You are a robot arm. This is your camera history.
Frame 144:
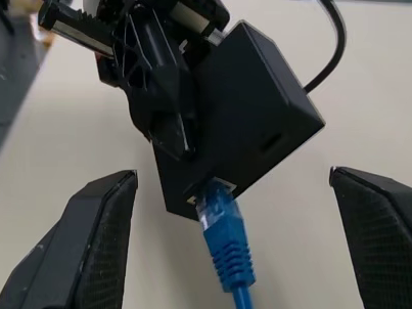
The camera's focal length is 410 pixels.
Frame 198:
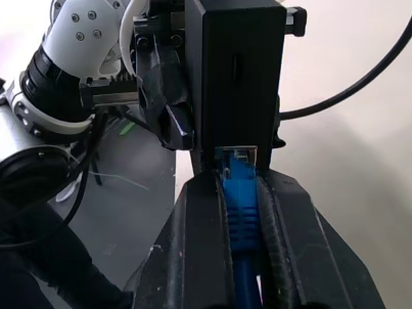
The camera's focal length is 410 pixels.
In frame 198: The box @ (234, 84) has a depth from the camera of 3.7 in.
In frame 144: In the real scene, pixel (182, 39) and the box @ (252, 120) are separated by 2.9 in, point to point.
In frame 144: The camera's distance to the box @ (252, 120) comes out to 5.1 in.
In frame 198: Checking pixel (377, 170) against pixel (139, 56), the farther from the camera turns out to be pixel (377, 170).
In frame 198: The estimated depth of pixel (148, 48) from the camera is 6.3 in.
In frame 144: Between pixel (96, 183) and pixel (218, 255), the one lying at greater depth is pixel (218, 255).
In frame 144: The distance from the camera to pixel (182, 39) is 7.3 in.
